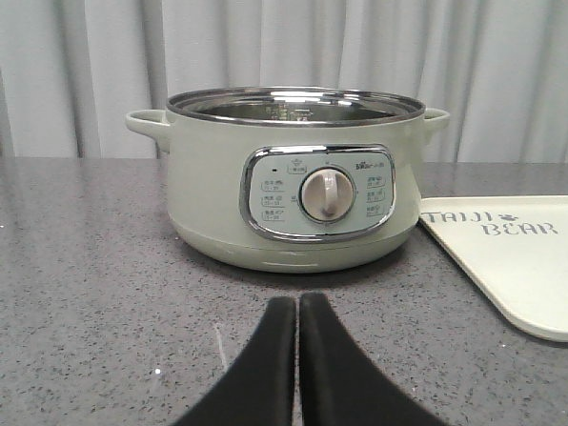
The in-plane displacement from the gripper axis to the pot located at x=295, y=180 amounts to 0.4 cm right and 3.5 cm down.
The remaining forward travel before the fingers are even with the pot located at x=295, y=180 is 22.4 cm.
